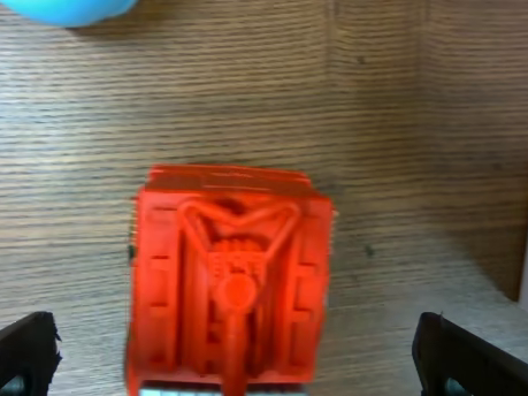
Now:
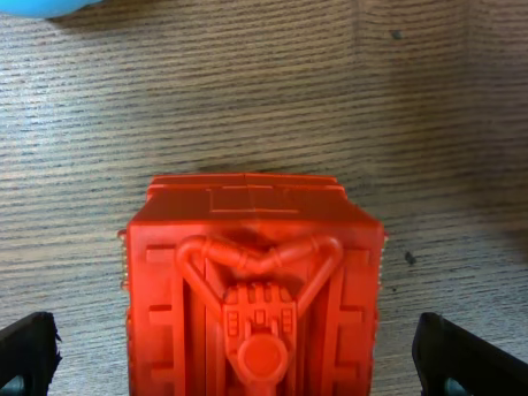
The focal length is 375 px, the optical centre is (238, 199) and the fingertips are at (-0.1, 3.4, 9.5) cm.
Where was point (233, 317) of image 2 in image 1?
[217, 261]
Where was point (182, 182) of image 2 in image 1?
[178, 169]
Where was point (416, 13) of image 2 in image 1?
[378, 43]
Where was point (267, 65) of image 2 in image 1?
[253, 78]
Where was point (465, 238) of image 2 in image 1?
[415, 235]
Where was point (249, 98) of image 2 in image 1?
[236, 105]
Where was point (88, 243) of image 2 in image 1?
[87, 225]
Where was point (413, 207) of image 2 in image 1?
[373, 206]
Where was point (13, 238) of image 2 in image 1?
[20, 217]
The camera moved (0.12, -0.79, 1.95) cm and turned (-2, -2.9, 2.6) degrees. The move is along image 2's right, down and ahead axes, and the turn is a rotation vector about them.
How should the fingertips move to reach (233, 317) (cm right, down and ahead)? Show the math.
Match in image 1: (217, 261)
Lens distortion: small
Without the rotation = (217, 261) rotated by (2, 2.9, -2.6) degrees = (239, 248)
Disparity in y = 248 − 317 = -69 px
Pixels from centre = 248 − 199 = 49 px
Depth = (focal length × move down − pixels from centre × move ahead) ÷ disparity = (375 × (-0.79) − 49 × 1.95) ÷ (-69) = (-296.25 − 95.55) ÷ (-69) = -391.8 ÷ (-69) = 5.7 cm
Right of the camera = (x − centre x) × depth ÷ focal length = (233 − 238) × 5.7 ÷ 375 = -0.1 cm
Down from the camera = (y − centre y) × depth ÷ focal length = (317 − 199) × 5.7 ÷ 375 = 1.8 cm
From the fingertips = (right, down, depth) − fingertips = (-0.1, 1.8, 5.7) − (-0.1, 3.4, 9.5) = (0.0, -1.6, -3.8) cm
If I closed now, would that point be between the fingertips? no
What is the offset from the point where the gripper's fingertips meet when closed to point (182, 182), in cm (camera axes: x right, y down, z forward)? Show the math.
Match in image 1: (178, 169)
Lens distortion: small
Without the rotation = (178, 169) rotated by (2, 2.9, -2.6) degrees = (196, 158)
Disparity in y = 158 − 182 = -24 px
Pixels from centre = 158 − 199 = -41 px
Depth = (focal length × move down − pixels from centre × move ahead) ÷ disparity = (375 × (-0.79) − (-41) × 1.95) ÷ (-24) = (-296.25 − (-79.95)) ÷ (-24) = -216.3 ÷ (-24) = 9.0 cm
Right of the camera = (x − centre x) × depth ÷ focal length = (182 − 238) × 9.0 ÷ 375 = -1.3 cm
Down from the camera = (y − centre y) × depth ÷ focal length = (182 − 199) × 9.0 ÷ 375 = -0.4 cm
From the fingertips = (right, down, depth) − fingertips = (-1.3, -0.4, 9.0) − (-0.1, 3.4, 9.5) = (-1.2, -3.8, -0.5) cm
If I closed now, would that point be between the fingertips? no
